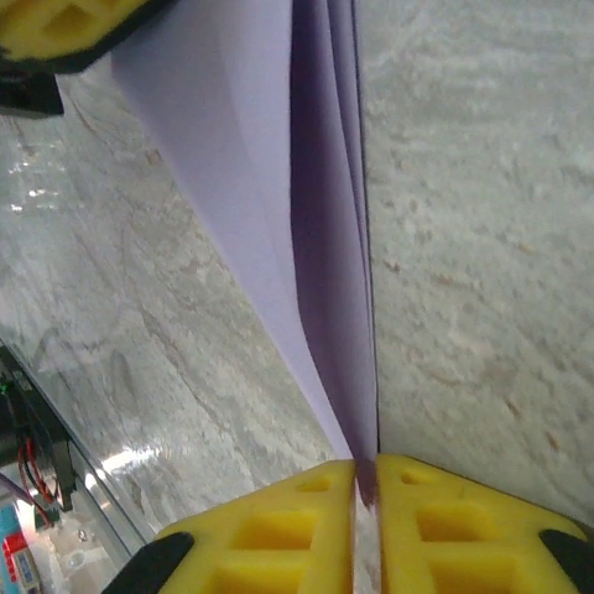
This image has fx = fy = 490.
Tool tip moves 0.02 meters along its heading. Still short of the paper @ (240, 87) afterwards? Yes.
